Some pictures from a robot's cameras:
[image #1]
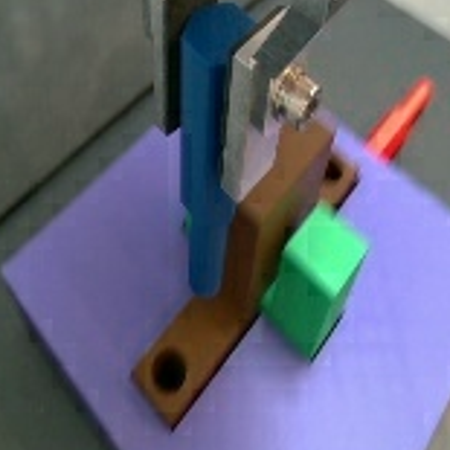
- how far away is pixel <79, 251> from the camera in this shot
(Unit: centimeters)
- 28.3 centimetres
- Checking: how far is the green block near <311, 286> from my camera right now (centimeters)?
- 22.6 centimetres
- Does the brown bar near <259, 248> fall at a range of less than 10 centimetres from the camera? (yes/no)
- no
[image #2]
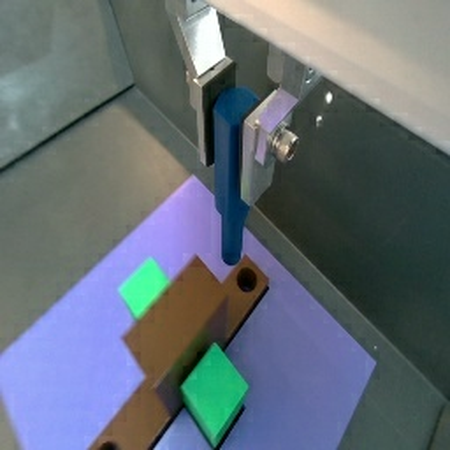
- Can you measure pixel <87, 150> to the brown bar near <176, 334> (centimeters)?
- 33.4 centimetres
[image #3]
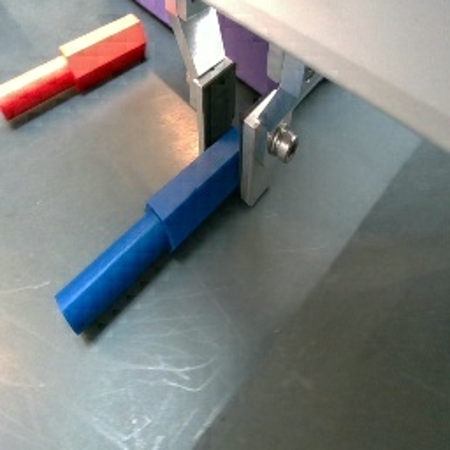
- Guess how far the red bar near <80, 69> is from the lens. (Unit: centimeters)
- 17.8 centimetres
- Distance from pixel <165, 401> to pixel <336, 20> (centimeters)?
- 10.5 centimetres
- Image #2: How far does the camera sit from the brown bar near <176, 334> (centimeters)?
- 16.0 centimetres
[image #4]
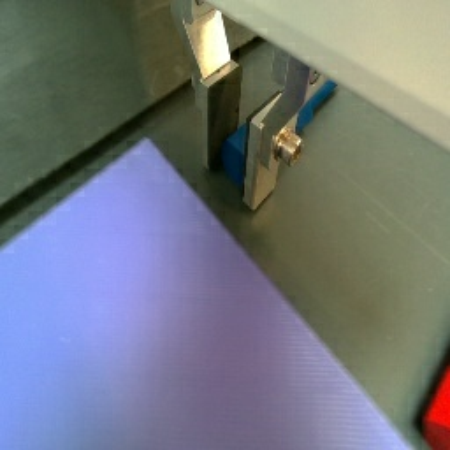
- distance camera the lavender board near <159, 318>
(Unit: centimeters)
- 6.3 centimetres
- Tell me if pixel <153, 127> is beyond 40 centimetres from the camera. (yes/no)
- no
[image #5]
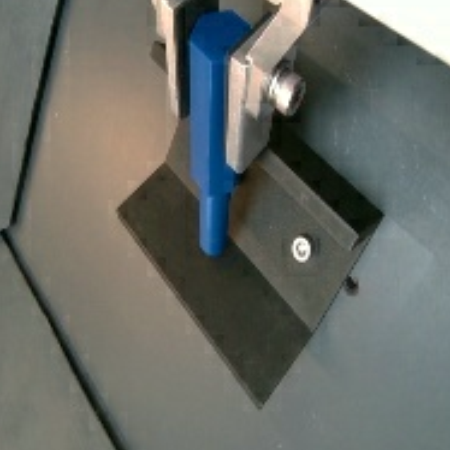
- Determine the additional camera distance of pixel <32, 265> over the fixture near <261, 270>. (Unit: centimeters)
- 14.4 centimetres
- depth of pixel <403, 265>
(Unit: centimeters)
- 18.1 centimetres
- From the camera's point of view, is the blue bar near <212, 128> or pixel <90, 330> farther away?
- pixel <90, 330>
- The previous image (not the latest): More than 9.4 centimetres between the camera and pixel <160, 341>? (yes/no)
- no
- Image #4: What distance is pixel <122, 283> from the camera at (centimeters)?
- 6.7 centimetres
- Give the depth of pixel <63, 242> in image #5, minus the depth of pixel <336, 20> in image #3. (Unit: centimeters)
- 26.3 centimetres
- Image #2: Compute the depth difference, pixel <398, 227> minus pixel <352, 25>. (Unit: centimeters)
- 19.6 centimetres
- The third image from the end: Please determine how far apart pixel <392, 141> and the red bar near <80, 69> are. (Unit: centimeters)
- 20.3 centimetres
